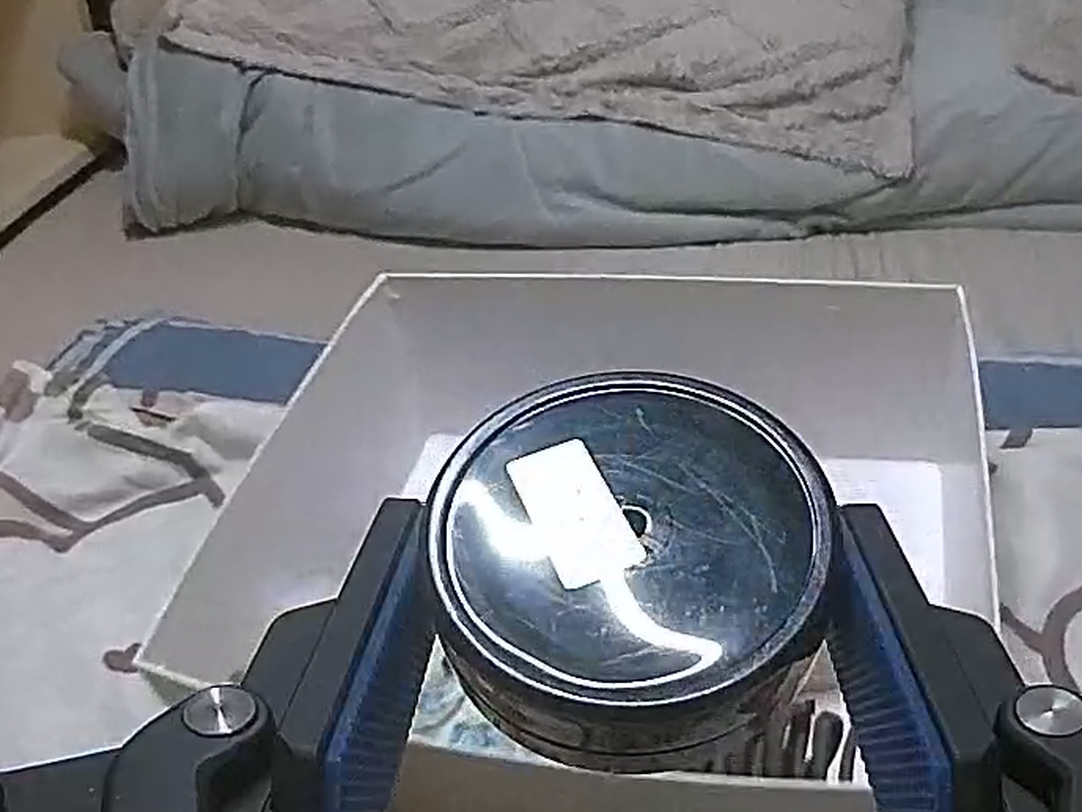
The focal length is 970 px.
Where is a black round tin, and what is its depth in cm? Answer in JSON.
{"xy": [656, 663], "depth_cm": 9.4}
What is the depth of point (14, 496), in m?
0.509
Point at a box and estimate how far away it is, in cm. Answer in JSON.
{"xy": [865, 372], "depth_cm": 48.5}
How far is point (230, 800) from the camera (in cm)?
6.8
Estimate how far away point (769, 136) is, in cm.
77.9
